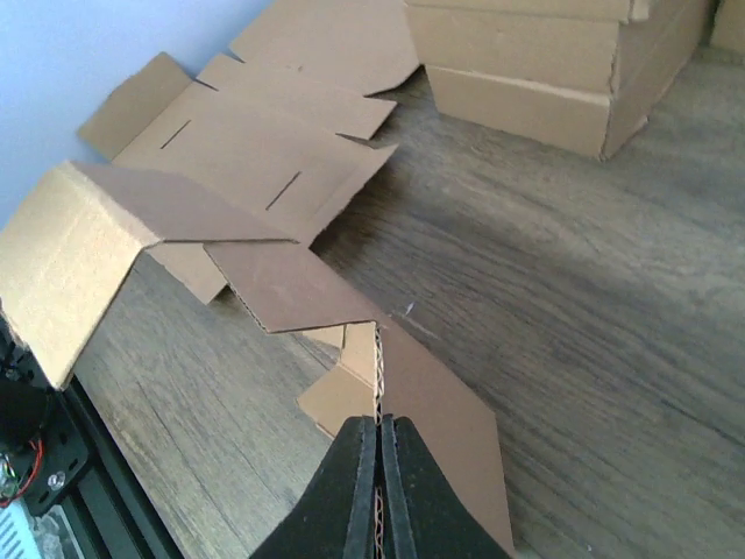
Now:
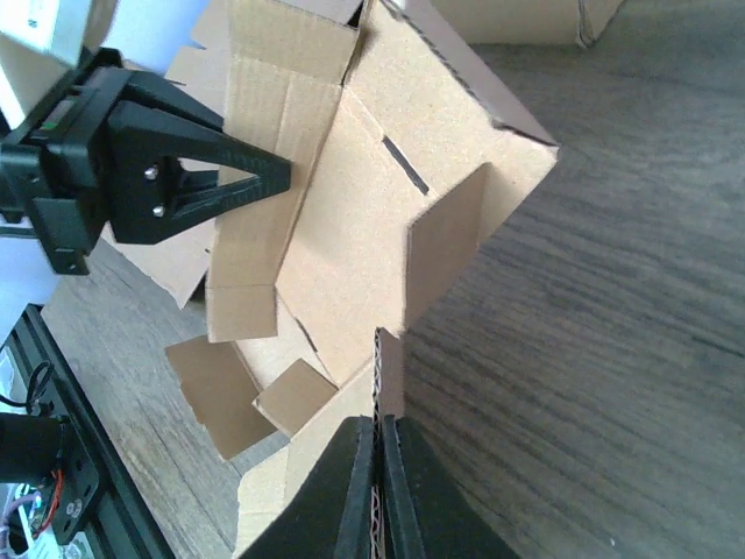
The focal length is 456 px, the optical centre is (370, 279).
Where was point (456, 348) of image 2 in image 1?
[473, 381]
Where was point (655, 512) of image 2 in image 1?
[624, 528]
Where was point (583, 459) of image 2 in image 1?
[572, 483]
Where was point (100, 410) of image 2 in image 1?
[90, 387]
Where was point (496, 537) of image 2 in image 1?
on the gripper
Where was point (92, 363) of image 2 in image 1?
hidden
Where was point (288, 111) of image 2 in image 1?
moved
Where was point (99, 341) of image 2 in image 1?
hidden
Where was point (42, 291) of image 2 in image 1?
hidden
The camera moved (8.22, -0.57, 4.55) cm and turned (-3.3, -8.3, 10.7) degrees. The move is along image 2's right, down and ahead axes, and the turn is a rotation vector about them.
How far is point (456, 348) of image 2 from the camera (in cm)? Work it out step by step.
Match in image 1: (473, 381)
Lens distortion: small
Corrected for the turn = (473, 381) rotated by (3.3, 8.3, -10.7) degrees = (559, 330)
Shift in x = 559 - 456 = 103 px
Pixels from centre = 559 - 370 = 189 px
Depth = (focal length * move right - pixels from centre * move ahead) / shift = (456 * 8.22 - 189 * 4.55) / 103 = (3748.32 - 859.95) / 103 = 2888.37 / 103 = 28.0 cm
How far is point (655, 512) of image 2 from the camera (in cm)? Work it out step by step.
Match in image 1: (624, 528)
Lens distortion: small
Corrected for the turn = (624, 528) rotated by (3.3, 8.3, -10.7) degrees = (754, 458)
Shift in x = 754 - 655 = 99 px
Pixels from centre = 754 - 370 = 384 px
Depth = (focal length * move right - pixels from centre * move ahead) / shift = (456 * 8.22 - 384 * 4.55) / 99 = (3748.32 - 1747.2) / 99 = 2001.12 / 99 = 20.2 cm
